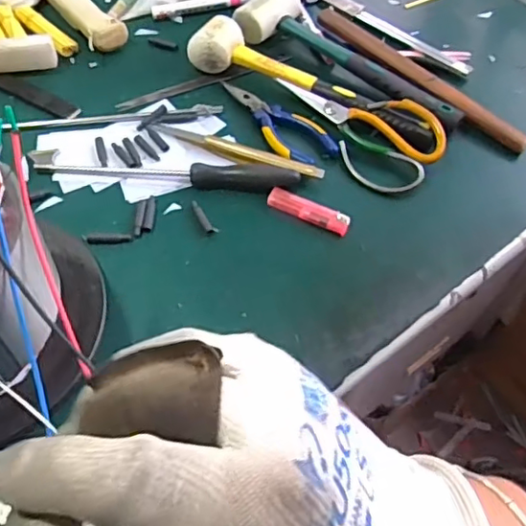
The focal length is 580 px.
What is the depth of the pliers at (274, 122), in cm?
61.6
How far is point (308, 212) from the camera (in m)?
0.540
